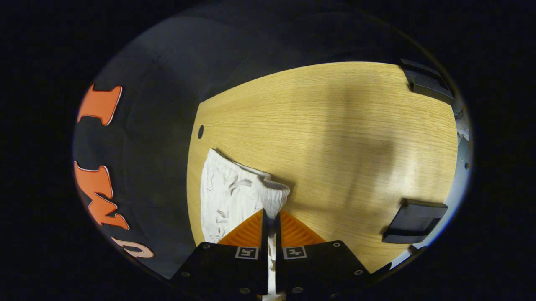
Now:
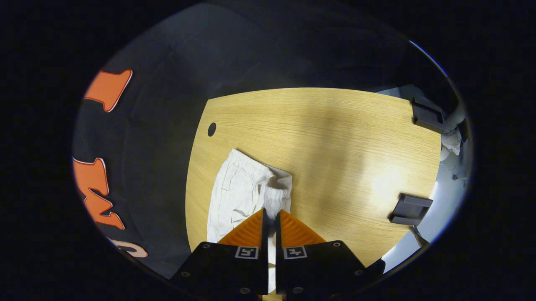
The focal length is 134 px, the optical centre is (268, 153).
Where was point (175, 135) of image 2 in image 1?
[171, 140]
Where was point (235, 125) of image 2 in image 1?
[216, 125]
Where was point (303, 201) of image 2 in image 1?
hidden
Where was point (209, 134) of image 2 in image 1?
[199, 137]
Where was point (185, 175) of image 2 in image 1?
[185, 178]
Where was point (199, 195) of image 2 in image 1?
[195, 196]
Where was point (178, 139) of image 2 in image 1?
[174, 144]
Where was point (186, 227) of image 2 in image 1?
[190, 228]
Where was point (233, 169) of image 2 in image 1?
[212, 169]
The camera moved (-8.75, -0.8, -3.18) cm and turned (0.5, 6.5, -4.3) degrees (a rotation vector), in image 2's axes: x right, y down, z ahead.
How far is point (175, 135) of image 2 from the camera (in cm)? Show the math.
Match in image 1: (171, 140)
Lens distortion: too large to triangulate
Depth: about 46.5 cm
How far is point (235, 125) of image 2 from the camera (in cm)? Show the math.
Match in image 1: (216, 125)
Lens distortion: too large to triangulate
Depth: about 37.4 cm
